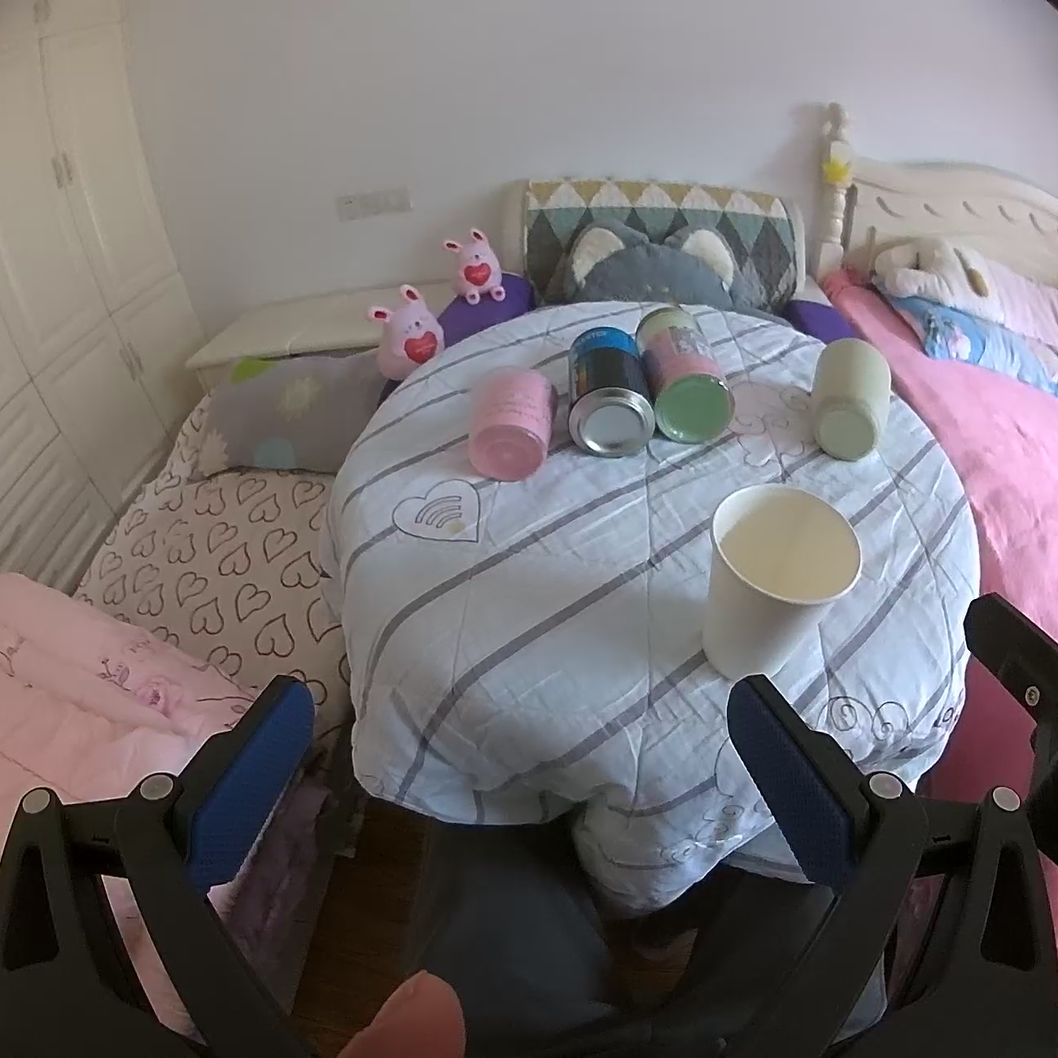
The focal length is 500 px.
[request] For horizontal centring in the photo, must the white paper cup at (788,553) travel left or right?
A: left B: right
[reply] A
[request] Judging by depth from the camera, is the white paper cup at (788,553) farther or closer than the pink cup at (517,398)?
A: closer B: farther
[reply] A
[request] The pink cup at (517,398) is the target. Which way does the white paper cup at (788,553) have to move in the image to reach it, right or left?
A: left B: right
[reply] A
[request] Can you confirm whether the pink cup at (517,398) is narrower than 3cm?
A: No B: Yes
[reply] A
